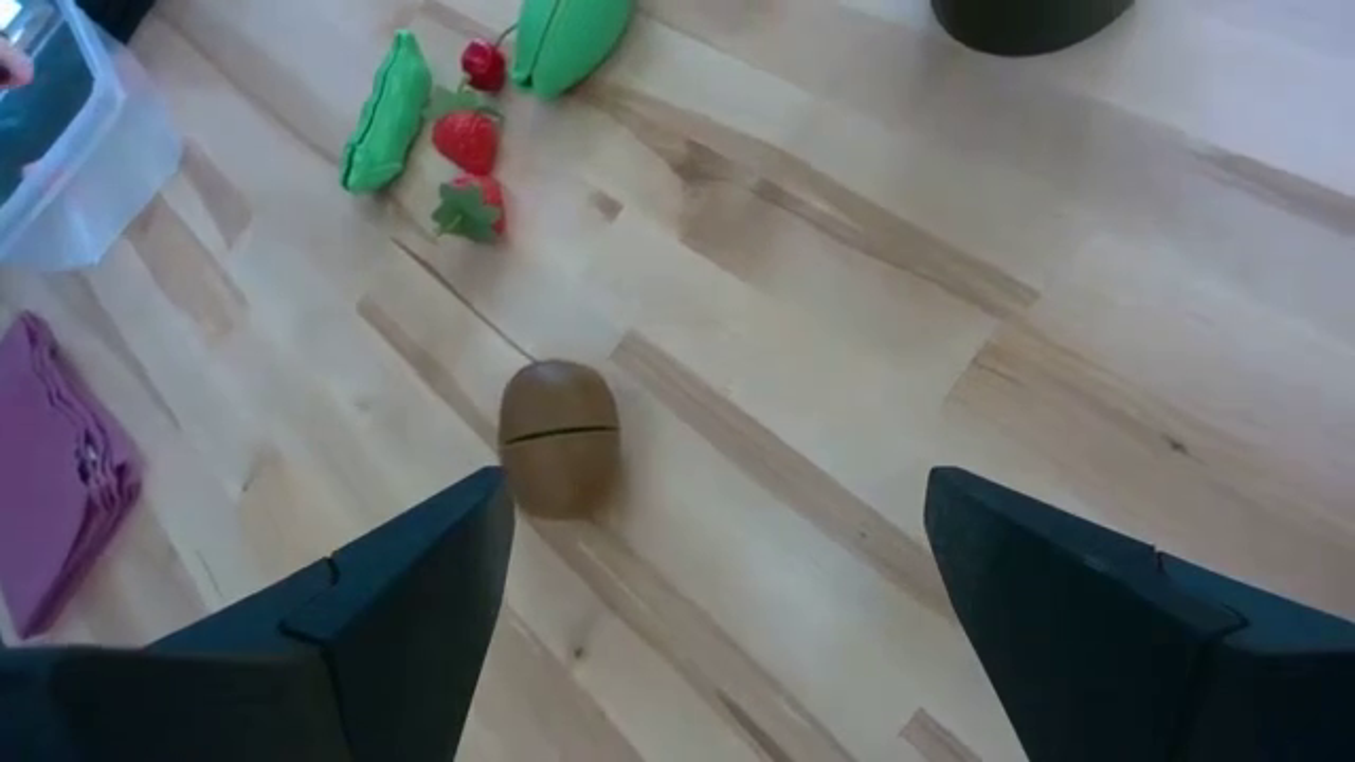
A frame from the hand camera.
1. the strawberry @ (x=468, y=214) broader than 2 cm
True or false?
true
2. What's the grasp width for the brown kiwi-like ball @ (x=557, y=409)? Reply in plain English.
Close to 4.7 cm.
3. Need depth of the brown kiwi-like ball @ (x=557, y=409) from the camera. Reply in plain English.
It's about 26.9 cm away.
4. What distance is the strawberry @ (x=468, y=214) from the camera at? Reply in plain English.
About 33.5 cm from the camera.
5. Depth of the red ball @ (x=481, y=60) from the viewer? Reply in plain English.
Roughly 36.9 cm.
